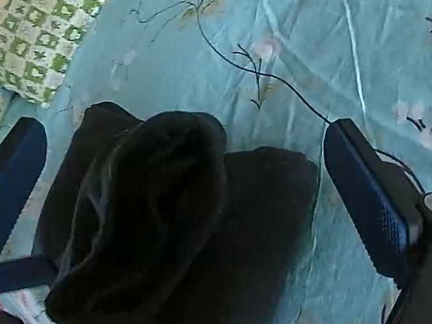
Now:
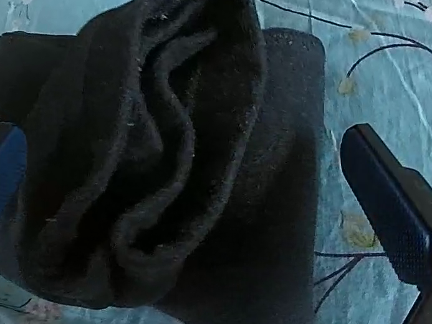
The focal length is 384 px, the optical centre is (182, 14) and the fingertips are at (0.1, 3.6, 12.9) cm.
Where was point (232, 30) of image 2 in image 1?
[206, 160]
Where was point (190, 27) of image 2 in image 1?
[169, 158]
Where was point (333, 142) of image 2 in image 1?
[313, 244]
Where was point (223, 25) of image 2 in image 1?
[199, 158]
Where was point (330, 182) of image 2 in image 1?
[300, 282]
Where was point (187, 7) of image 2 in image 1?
[163, 146]
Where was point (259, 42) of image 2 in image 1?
[220, 175]
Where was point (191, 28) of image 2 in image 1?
[170, 158]
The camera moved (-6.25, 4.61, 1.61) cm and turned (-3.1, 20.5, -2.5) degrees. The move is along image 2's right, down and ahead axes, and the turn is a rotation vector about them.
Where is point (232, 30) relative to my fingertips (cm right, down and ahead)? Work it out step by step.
Same point in image 1: (206, 160)
Lens distortion: small
Corrected for the turn = (206, 160) rotated by (3.1, -20.5, 2.5) degrees = (60, 140)
Shift in x = 60 - 232 = -172 px
Pixels from centre = 60 - 182 = -122 px
Depth = (focal length * move right - pixels from centre * move ahead) / shift = (384 * (-6.25) - (-122) * 1.61) / (-172) = (-2400 - (-196.42)) / (-172) = -2203.58 / (-172) = 12.8 cm
Right of the camera = (x - centre x) * depth / focal length = (232 - 182) * 12.8 / 384 = 1.7 cm
Down from the camera = (y - centre y) * depth / focal length = (30 - 14) * 12.8 / 384 = 0.5 cm
From the fingertips = (right, down, depth) - fingertips = (1.7, 0.5, 12.8) - (0.1, 3.6, 12.9) = (1.6, -3.1, -0.1) cm
Between the fingers? no
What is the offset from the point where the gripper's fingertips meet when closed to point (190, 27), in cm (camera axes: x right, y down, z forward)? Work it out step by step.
Same point in image 1: (169, 158)
Lens distortion: small
Corrected for the turn = (169, 158) rotated by (3.1, -20.5, 2.5) degrees = (19, 142)
Shift in x = 19 - 190 = -171 px
Pixels from centre = 19 - 182 = -163 px
Depth = (focal length * move right - pixels from centre * move ahead) / shift = (384 * (-6.25) - (-163) * 1.61) / (-171) = (-2400 - (-262.43)) / (-171) = -2137.57 / (-171) = 12.5 cm
Right of the camera = (x - centre x) * depth / focal length = (190 - 182) * 12.5 / 384 = 0.3 cm
Down from the camera = (y - centre y) * depth / focal length = (27 - 14) * 12.5 / 384 = 0.4 cm
From the fingertips = (right, down, depth) - fingertips = (0.3, 0.4, 12.5) - (0.1, 3.6, 12.9) = (0.2, -3.2, -0.4) cm
Between the fingers? no
